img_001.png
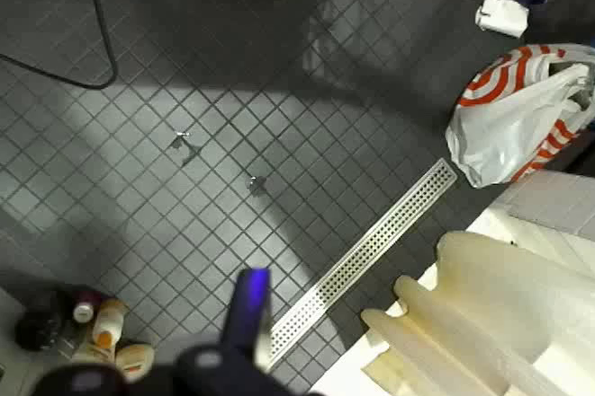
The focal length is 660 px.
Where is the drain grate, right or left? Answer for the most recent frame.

right

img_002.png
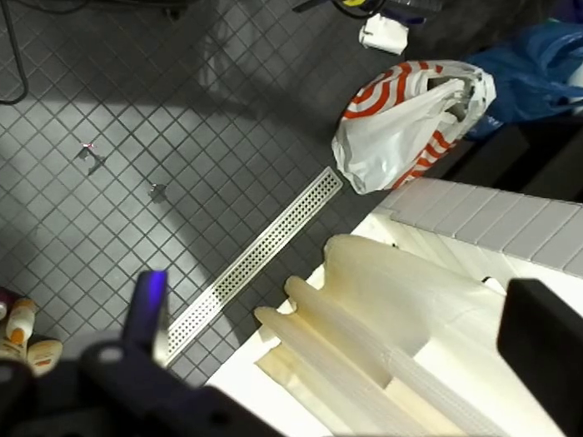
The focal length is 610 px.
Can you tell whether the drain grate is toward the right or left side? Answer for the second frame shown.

left

